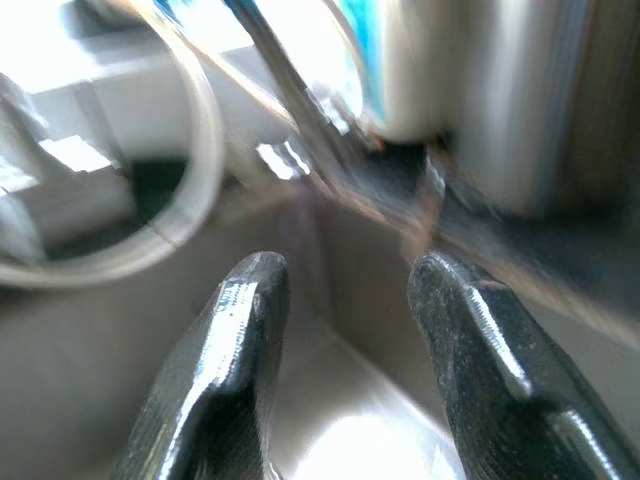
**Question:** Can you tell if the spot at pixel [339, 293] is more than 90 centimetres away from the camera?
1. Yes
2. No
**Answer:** 2

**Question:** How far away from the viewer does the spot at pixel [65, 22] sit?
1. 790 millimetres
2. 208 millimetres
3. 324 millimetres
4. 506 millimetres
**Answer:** 3

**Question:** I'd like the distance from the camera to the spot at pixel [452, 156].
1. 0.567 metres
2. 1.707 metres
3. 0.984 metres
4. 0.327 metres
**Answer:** 4

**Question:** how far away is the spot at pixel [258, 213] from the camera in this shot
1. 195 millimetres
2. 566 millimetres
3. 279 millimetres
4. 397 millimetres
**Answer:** 4

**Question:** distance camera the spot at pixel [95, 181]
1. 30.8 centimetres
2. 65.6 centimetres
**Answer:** 1

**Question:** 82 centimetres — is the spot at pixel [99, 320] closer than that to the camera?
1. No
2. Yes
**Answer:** 2

